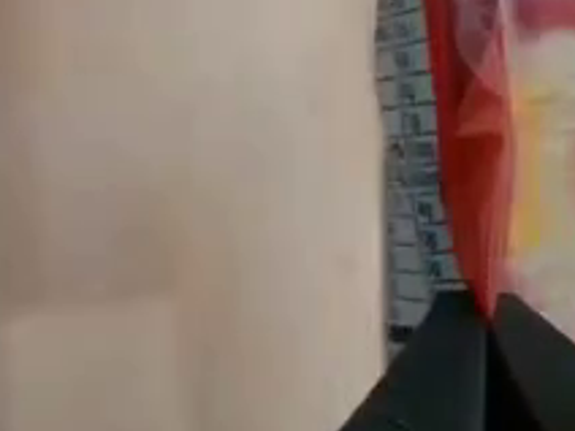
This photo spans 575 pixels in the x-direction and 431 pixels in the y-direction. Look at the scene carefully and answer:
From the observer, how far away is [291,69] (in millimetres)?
261

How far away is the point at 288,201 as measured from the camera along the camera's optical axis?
250 millimetres

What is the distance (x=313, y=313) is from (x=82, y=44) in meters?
0.093

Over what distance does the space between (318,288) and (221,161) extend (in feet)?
0.145

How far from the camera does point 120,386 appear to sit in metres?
0.218

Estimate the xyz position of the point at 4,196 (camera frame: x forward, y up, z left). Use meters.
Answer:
(0.216, 0.005, 0.065)

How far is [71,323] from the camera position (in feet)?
0.709

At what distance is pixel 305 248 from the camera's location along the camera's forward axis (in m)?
0.249

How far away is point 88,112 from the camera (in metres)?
0.231

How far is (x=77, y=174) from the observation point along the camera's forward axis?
0.226 meters

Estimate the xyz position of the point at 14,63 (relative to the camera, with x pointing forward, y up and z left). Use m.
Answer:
(0.226, 0.038, 0.066)

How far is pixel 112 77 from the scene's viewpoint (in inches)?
9.29

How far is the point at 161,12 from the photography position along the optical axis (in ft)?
0.811

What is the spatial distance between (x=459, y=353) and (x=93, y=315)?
0.483 feet

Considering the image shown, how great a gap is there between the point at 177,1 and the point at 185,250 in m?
0.071

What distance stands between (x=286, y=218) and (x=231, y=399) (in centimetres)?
5.2

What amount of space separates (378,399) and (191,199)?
0.165 metres

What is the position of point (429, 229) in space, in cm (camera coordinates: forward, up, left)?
(11.1, -0.2, -1.8)
